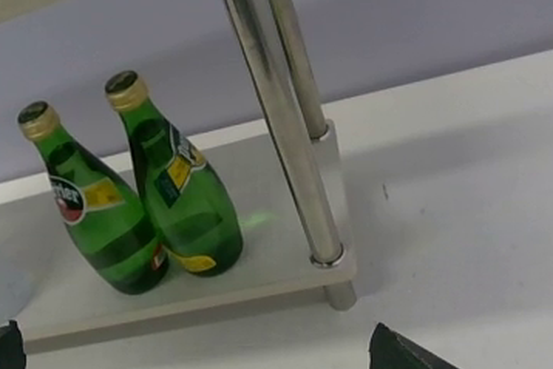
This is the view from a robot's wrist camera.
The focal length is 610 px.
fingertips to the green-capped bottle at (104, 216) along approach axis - 0.255m.
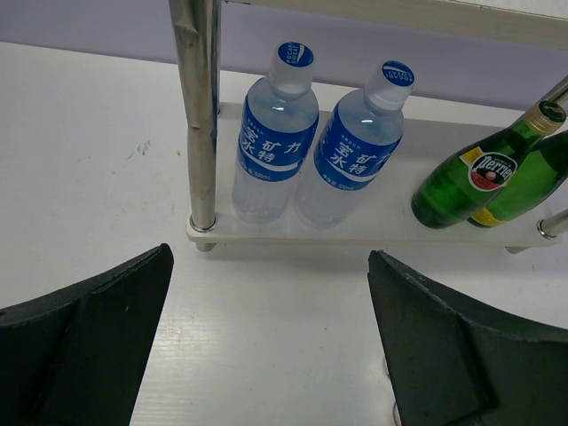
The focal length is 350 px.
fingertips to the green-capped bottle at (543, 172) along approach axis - 0.183m.
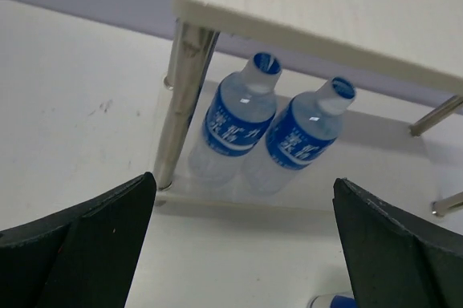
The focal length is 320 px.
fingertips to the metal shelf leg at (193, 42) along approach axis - 0.087m.
